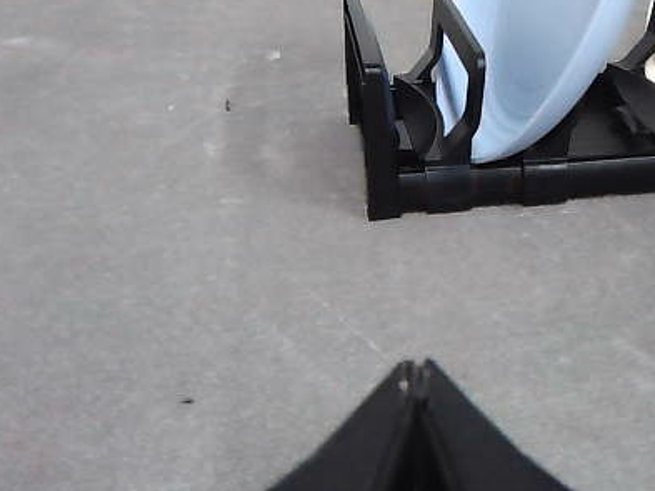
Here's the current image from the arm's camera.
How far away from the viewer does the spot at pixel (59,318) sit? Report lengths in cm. About 32.2 cm
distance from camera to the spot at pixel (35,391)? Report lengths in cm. About 28.9 cm
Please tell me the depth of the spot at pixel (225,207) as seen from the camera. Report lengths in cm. About 38.6 cm
